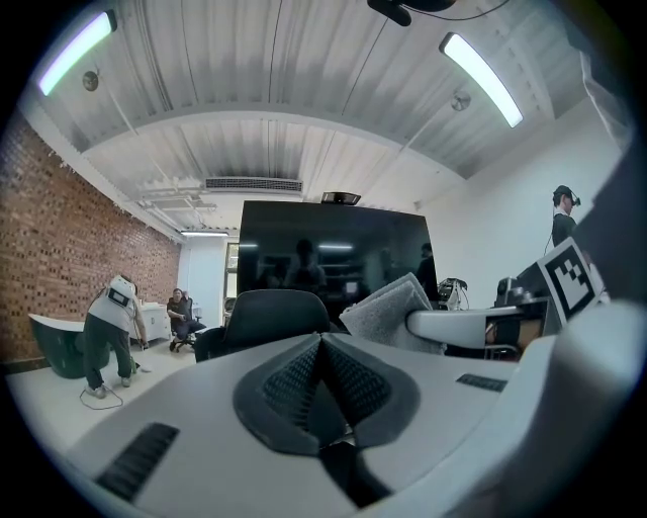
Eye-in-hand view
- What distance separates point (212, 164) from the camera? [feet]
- 5.5 feet
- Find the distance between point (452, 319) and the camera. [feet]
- 0.3 feet
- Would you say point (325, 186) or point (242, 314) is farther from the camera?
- Point (325, 186)
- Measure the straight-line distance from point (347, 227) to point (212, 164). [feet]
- 7.2 feet
